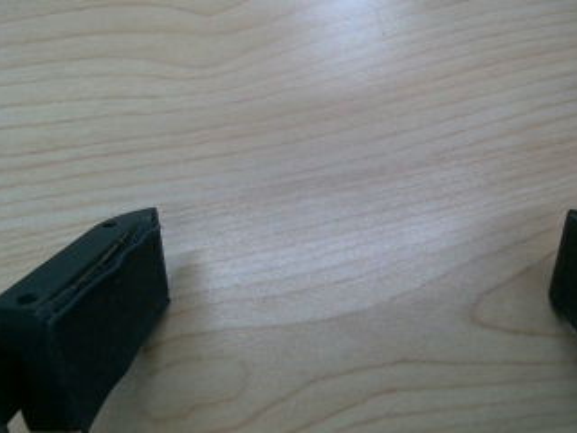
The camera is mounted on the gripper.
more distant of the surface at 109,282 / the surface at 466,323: The surface at 466,323.
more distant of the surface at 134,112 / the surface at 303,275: The surface at 134,112.
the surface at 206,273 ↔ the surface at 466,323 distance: 2.6 inches.
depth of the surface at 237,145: 4.7 inches.
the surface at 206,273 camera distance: 4.1 inches.
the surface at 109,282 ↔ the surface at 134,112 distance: 2.9 inches.
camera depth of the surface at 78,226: 4.4 inches.
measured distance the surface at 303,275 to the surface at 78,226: 2.5 inches.
